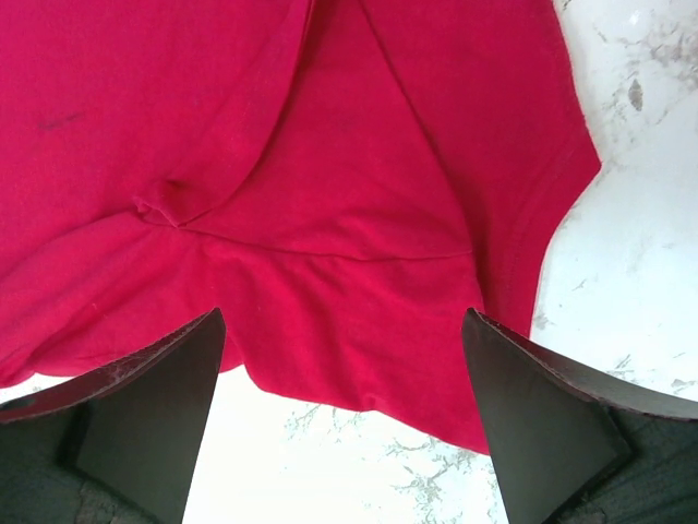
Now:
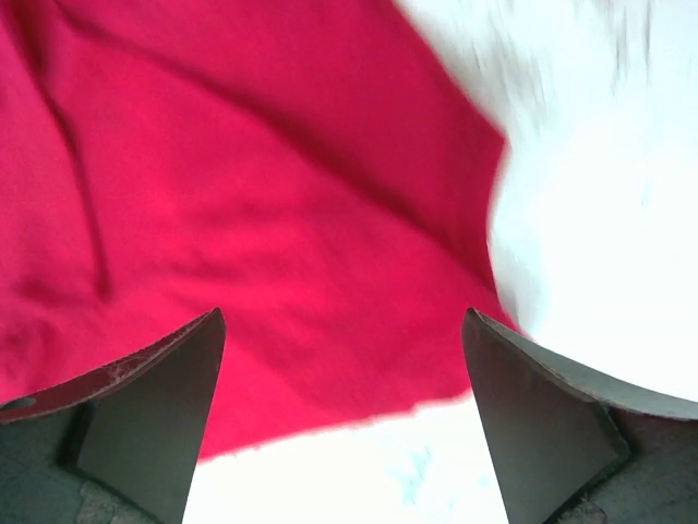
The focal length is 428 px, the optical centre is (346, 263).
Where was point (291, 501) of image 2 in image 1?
[351, 435]
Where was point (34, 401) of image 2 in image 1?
on the gripper
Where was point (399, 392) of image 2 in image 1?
hidden
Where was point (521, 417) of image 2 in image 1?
on the gripper
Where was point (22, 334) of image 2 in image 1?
[154, 211]
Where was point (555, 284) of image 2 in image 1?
[683, 286]
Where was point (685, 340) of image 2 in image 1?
out of view
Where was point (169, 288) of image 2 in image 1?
[313, 199]
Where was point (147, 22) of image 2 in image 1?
out of view
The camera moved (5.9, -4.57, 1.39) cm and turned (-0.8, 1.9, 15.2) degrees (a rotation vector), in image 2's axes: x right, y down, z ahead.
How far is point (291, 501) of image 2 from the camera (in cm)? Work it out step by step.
In image 1: (351, 435)
Lens distortion: small
Corrected for the turn = (351, 435) rotated by (0.8, -1.9, -15.2) degrees = (381, 423)
Disparity in x = 381 - 291 = 90 px
Pixels from centre = 381 - 346 = 35 px
Depth = (focal length * move right - pixels from centre * move ahead) / disparity = (428 * 5.9 - 35 * 1.39) / 90 = (2525.2 - 48.65) / 90 = 2476.55 / 90 = 27.5 cm
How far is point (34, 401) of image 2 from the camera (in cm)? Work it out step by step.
In image 1: it moves with the camera, so can't triangulate
Estimated depth: about 7.6 cm
